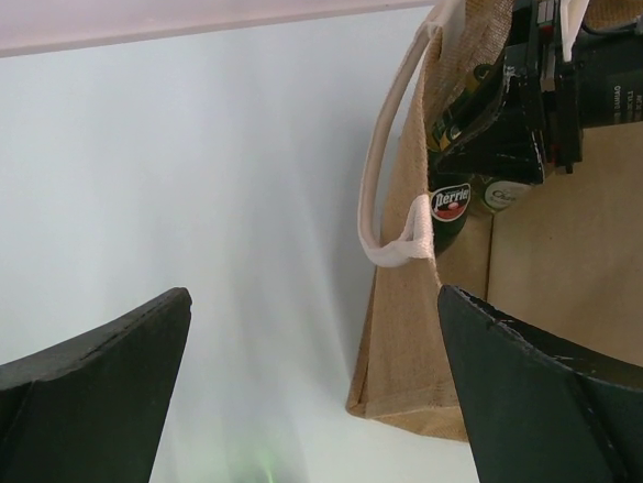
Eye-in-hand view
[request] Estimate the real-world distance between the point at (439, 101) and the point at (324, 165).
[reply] 18.7 cm
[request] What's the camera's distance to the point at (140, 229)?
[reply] 47.2 cm
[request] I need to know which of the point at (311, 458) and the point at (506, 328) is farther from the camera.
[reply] the point at (311, 458)
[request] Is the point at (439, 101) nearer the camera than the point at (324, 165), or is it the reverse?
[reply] the point at (439, 101)
